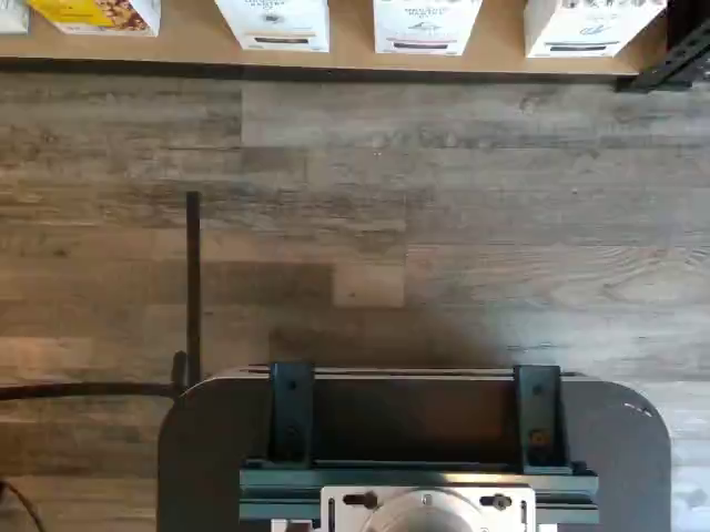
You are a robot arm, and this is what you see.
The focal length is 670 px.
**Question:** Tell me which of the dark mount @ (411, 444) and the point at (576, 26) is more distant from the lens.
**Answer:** the point at (576, 26)

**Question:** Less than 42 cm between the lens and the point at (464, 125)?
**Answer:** no

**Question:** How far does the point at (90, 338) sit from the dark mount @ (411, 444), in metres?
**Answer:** ~0.576 m

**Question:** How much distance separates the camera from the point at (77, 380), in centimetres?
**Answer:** ~99.7 cm

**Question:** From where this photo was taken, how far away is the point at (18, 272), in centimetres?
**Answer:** ~100.3 cm

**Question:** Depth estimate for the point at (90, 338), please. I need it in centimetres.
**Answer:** ~99.8 cm

